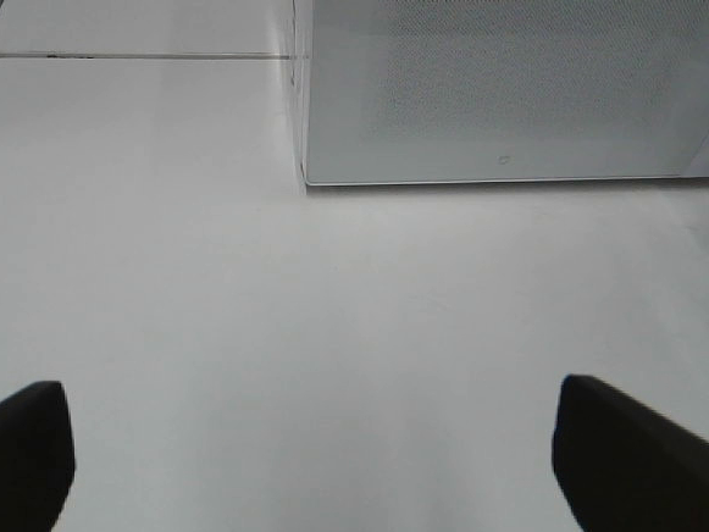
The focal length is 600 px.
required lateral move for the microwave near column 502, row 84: Right
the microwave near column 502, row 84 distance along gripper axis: 37.6 centimetres
